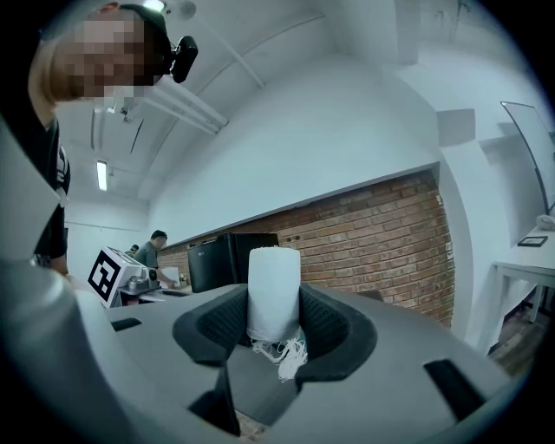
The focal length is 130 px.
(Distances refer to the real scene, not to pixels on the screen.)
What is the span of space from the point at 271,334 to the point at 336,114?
1.204 meters

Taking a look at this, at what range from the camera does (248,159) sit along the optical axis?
114.5 cm

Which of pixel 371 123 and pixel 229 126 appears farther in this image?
pixel 229 126

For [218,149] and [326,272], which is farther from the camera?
[218,149]

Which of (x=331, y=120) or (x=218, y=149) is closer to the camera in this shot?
(x=331, y=120)

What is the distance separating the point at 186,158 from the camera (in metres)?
1.950

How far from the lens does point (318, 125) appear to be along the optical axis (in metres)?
0.841

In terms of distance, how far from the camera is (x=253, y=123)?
1.196 m

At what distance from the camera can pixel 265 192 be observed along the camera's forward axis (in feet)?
3.280

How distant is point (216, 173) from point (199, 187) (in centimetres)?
35.3

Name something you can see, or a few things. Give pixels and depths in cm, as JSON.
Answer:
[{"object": "small white roll", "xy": [272, 295], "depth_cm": 8.0}]

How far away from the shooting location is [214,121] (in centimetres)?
144.3

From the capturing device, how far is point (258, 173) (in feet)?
3.478

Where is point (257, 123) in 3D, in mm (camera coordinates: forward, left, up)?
(1167, 198, 989)

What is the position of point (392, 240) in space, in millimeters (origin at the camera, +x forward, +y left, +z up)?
(649, -718, -132)

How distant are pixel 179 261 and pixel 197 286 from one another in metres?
1.914

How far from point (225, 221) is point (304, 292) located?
1224 mm

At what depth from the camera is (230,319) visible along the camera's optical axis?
2.59 inches
